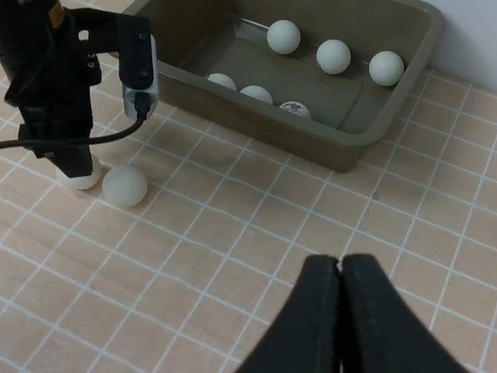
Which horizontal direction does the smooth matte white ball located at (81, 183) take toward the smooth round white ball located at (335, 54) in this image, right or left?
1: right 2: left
1
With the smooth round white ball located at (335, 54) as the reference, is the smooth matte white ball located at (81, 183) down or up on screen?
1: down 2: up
1
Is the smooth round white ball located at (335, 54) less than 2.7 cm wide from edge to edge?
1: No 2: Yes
1
